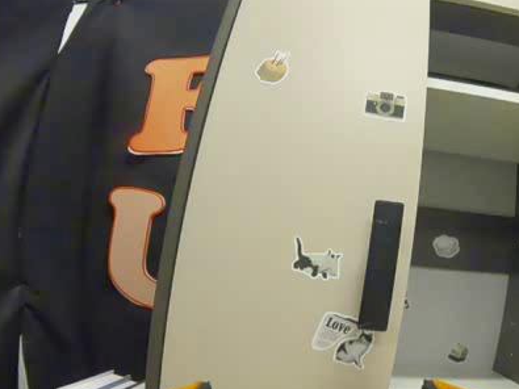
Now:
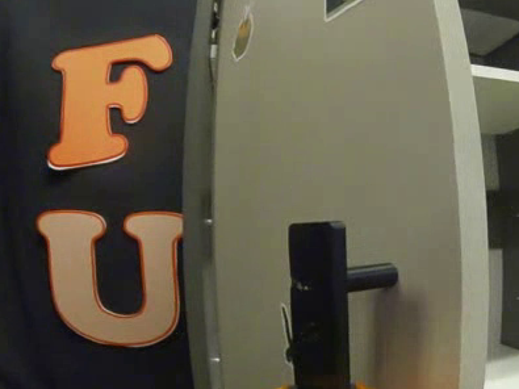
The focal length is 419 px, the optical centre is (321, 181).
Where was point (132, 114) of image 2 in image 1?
hidden
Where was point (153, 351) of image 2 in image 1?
hidden
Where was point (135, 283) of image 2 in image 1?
hidden
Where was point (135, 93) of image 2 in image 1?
hidden
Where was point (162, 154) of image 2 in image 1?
hidden
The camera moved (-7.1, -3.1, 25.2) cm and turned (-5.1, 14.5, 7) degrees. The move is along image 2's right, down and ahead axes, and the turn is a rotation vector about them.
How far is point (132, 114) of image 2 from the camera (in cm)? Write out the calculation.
Same point in image 1: hidden, so can't triangulate
Depth by eye ~ 62.9 cm
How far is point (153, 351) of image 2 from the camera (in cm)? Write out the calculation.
Same point in image 1: hidden, so can't triangulate
Depth by eye ~ 63.7 cm
